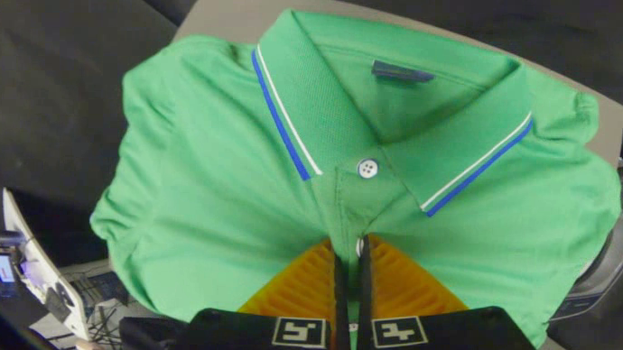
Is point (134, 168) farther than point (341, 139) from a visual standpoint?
Yes

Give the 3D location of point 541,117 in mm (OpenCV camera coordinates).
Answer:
(141, -34, 135)

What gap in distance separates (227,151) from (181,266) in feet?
0.314

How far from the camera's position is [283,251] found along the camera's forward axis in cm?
16.0

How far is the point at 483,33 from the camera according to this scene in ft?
1.902

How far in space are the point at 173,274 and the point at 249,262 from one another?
0.064 m

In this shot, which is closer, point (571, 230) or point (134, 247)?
point (571, 230)

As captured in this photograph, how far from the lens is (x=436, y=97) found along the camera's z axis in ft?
0.489

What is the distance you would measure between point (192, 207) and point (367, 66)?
0.468 feet

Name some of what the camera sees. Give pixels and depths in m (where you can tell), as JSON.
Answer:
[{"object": "washing machine", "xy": [615, 257]}, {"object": "green polo shirt", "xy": [348, 175], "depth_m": 0.154}]

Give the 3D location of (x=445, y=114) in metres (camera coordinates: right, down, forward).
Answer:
(0.076, -0.038, 0.149)

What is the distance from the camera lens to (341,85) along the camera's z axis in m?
0.151

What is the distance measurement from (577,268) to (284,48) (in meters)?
0.272

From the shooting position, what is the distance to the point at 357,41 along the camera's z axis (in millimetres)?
150

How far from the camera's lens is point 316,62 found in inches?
5.88

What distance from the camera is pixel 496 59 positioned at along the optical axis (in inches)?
5.24

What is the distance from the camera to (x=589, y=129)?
0.123m
